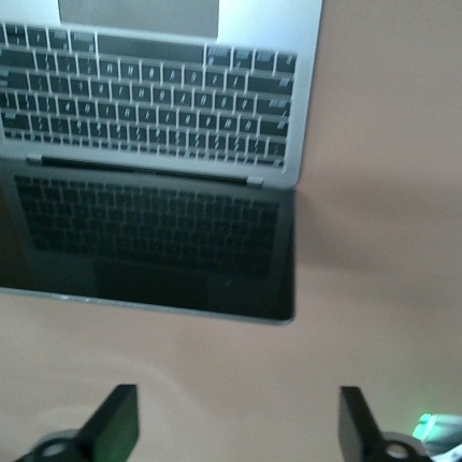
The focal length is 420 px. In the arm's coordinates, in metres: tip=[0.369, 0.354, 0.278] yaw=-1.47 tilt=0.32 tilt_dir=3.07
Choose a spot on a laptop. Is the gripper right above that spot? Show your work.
Laptop: at (145, 111)
Going straight down, the gripper lands at: (264, 237)
Error right in the picture ≈ -0.113 m
Error up in the picture ≈ 0.082 m
Picture right, in the arm's axes = (cos(yaw), sin(yaw)) = (cos(-1.47), sin(-1.47)) = (0.101, -0.995)
Picture up, in the arm's axes = (-sin(yaw), cos(yaw)) = (0.995, 0.101)
Move = error right × picture right + error up × picture up = -0.113 × (0.101, -0.995) + 0.082 × (0.995, 0.101) = (0.070, 0.121) m
Goal = tip + move = (0.369, 0.354) + (0.070, 0.121) = (0.439, 0.475) m
Distance to move = √(0.070² + 0.121²) = 0.140 m
Lined up (within 0.02 m)? 0.140 ≥ 0.02, so no
